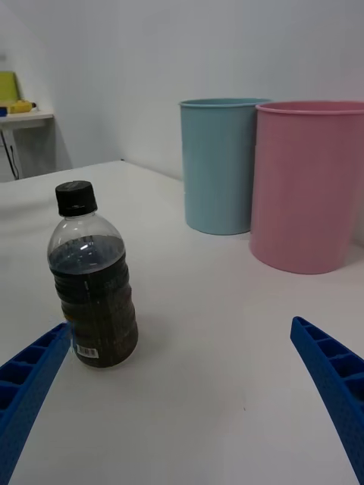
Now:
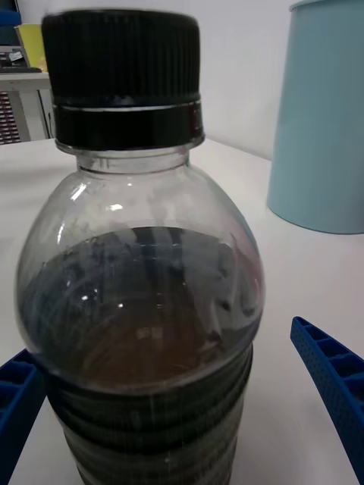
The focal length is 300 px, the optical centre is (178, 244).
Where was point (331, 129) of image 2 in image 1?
[209, 173]
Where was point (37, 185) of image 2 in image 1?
[21, 217]
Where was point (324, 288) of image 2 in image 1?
[208, 266]
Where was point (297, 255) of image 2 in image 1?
[198, 249]
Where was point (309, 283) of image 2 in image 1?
[200, 264]
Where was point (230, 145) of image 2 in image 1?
[169, 175]
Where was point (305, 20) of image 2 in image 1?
[185, 113]
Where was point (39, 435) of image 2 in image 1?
hidden
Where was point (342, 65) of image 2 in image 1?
[206, 138]
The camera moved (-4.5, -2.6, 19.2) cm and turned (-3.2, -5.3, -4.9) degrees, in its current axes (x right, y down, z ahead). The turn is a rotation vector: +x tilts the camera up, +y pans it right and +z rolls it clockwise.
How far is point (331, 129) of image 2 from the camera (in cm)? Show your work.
Same point in image 1: (209, 173)
Lens distortion: small
With the camera's turn undone = (209, 173) rotated by (3.2, 5.3, 4.9) degrees = (245, 158)
Disparity in x = 245 - 331 = -86 px
Pixels from centre = 245 - 178 = 67 px
Depth = (focal length * move right - pixels from centre * move ahead) / disparity = (300 * (-4.5) - 67 * 19.2) / (-86) = (-1350 - 1286.4) / (-86) = -2636.4 / (-86) = 30.7 cm
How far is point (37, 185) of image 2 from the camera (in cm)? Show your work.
Same point in image 1: (21, 217)
Lens distortion: small
With the camera's turn undone = (21, 217) rotated by (3.2, 5.3, 4.9) degrees = (57, 190)
Disparity in x = 57 - 37 = 20 px
Pixels from centre = 57 - 178 = -121 px
Depth = (focal length * move right - pixels from centre * move ahead) / disparity = (300 * (-4.5) - (-121) * 19.2) / 20 = (-1350 - (-2323.2)) / 20 = 973.2 / 20 = 48.7 cm
